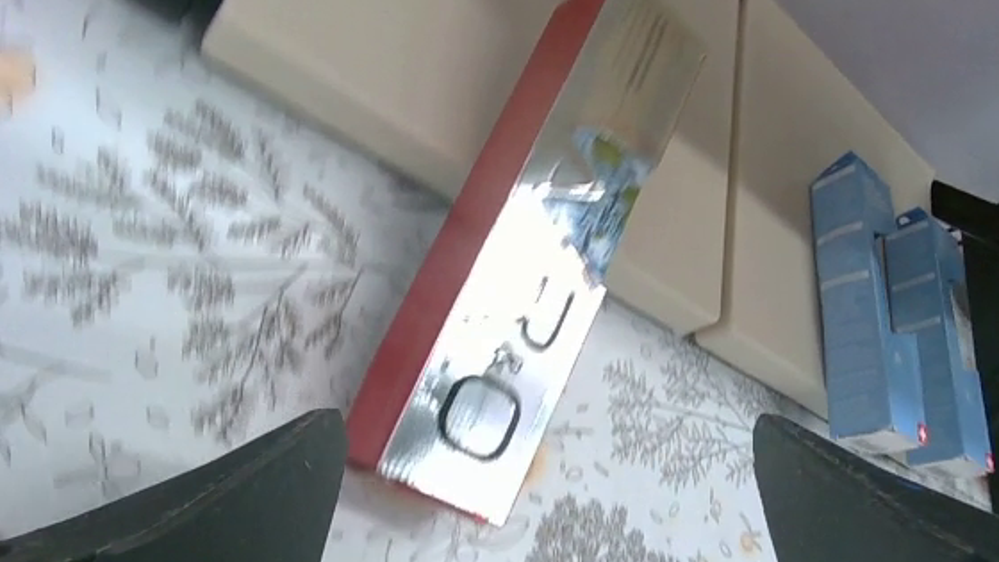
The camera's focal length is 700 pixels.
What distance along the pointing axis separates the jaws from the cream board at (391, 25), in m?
0.156 m
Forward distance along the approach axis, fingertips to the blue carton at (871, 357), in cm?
13.7 cm
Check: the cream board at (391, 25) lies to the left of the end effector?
Yes
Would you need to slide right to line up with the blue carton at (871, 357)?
Yes
